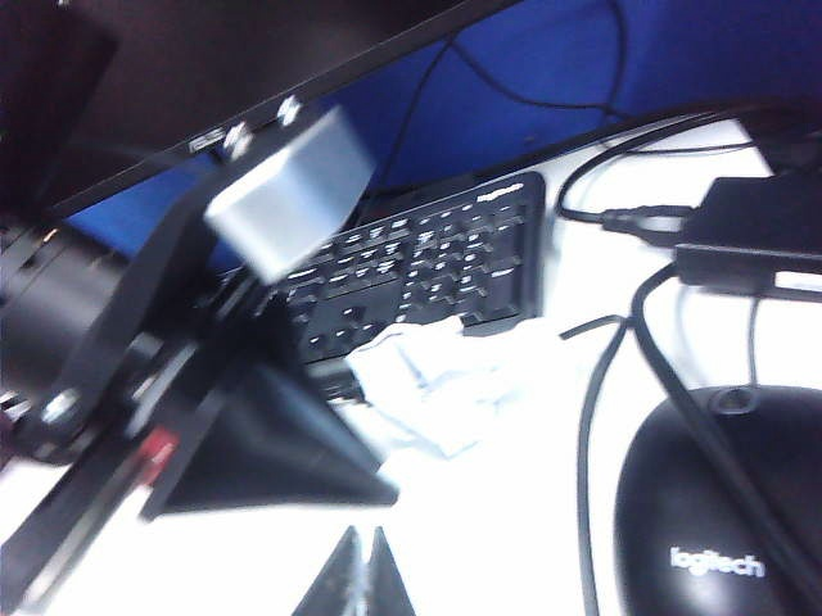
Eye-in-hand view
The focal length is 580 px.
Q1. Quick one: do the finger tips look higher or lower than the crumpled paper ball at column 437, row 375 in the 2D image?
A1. Lower

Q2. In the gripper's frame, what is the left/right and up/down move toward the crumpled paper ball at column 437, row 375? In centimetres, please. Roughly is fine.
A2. Right 1cm, then down 7cm

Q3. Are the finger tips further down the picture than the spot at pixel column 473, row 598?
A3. No

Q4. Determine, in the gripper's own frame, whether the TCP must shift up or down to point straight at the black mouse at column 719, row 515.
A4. Down

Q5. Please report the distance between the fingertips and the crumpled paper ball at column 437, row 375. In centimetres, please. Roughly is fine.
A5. Around 14cm

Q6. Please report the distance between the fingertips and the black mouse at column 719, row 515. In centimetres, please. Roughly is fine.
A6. Around 10cm

